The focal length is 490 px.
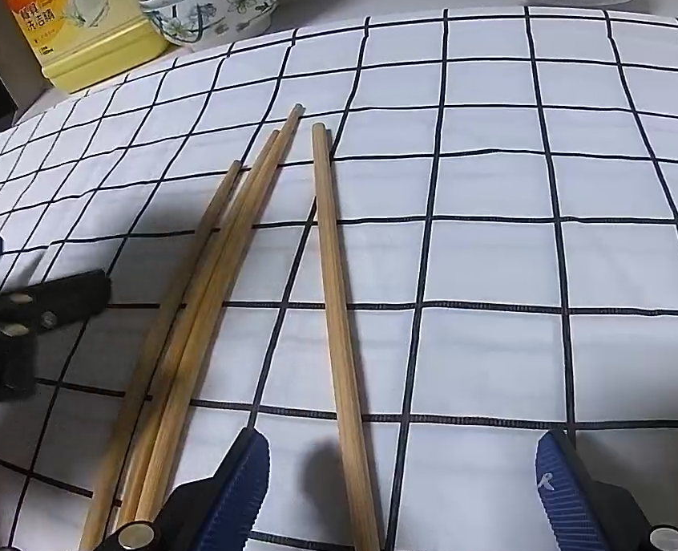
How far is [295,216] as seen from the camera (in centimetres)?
19.8

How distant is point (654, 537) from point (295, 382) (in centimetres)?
11.1

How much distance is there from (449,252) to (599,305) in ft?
0.178

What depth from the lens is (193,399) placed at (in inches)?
6.12

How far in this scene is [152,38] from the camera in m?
0.369

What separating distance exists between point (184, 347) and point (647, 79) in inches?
9.82

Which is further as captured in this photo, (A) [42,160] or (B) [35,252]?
(A) [42,160]

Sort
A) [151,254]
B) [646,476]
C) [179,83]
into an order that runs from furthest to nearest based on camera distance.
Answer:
[179,83] > [151,254] > [646,476]

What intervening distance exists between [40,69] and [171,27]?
0.264 metres

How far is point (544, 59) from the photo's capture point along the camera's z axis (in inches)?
8.90

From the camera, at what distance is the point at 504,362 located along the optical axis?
5.38 inches

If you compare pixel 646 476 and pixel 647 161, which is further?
pixel 647 161

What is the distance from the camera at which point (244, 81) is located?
0.280 meters

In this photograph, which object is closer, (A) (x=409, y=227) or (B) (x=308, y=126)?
(A) (x=409, y=227)

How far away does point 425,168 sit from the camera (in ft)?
0.648

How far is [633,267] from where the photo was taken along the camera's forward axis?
144 millimetres

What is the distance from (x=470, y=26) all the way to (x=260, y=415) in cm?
23.4

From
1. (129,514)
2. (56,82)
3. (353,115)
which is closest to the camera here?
(129,514)

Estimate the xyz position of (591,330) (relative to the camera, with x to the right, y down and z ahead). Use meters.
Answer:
(0.077, 0.016, 0.135)

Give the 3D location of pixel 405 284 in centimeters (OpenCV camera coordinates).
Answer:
(2.2, 0.3, 16.3)

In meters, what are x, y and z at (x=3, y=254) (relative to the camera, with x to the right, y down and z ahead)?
(-0.211, -0.019, 0.256)

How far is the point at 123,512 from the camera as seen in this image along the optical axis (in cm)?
13.2

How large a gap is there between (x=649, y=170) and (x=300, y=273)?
0.478ft
